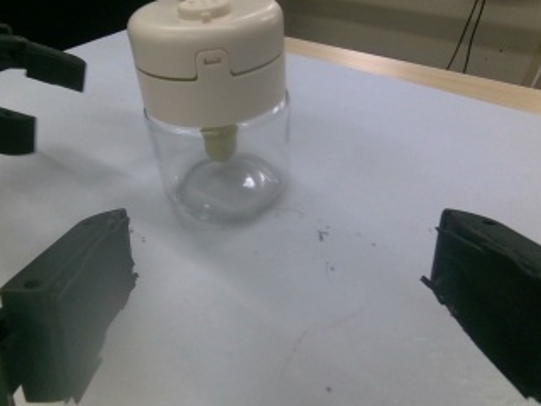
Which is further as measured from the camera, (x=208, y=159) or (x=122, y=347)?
(x=208, y=159)

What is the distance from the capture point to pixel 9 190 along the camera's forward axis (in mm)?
259

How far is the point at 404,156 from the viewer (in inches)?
10.86

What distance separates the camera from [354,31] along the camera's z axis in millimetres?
1488

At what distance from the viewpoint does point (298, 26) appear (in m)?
1.603

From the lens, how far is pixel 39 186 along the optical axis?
10.30 inches

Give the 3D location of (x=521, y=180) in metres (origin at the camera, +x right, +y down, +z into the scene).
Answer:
(0.166, -0.015, 0.253)

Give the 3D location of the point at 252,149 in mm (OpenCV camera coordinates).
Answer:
(-10, -29, 200)

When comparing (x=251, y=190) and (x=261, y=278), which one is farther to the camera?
(x=251, y=190)

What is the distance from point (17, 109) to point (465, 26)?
4.547ft

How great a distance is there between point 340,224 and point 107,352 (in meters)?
0.145

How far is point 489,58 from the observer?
1.295 m

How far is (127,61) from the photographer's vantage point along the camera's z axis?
43.7 cm

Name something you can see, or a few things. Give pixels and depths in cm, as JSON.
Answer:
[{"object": "jar", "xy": [215, 110], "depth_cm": 17.6}]

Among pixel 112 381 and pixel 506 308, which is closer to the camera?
pixel 506 308

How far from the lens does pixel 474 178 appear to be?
25.5 cm

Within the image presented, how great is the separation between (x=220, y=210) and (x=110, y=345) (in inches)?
3.91

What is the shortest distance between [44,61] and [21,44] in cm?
1.6
